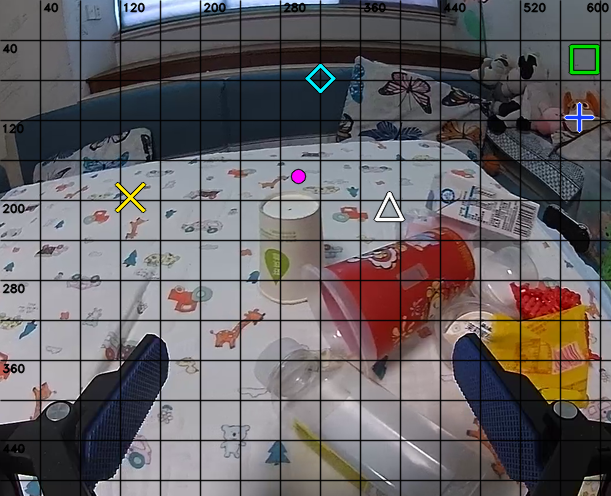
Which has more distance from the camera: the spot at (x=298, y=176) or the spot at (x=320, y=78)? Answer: I think the spot at (x=320, y=78).
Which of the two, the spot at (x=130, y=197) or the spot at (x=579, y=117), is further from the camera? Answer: The spot at (x=579, y=117) is the more distant one.
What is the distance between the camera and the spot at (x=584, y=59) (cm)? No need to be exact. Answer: It's about 86 cm away.
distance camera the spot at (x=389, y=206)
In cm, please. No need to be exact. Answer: Somewhere near 46 cm.
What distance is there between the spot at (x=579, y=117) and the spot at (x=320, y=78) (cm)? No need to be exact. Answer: About 98 cm.
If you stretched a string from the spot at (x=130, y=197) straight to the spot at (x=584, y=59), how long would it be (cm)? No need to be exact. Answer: roughly 150 cm
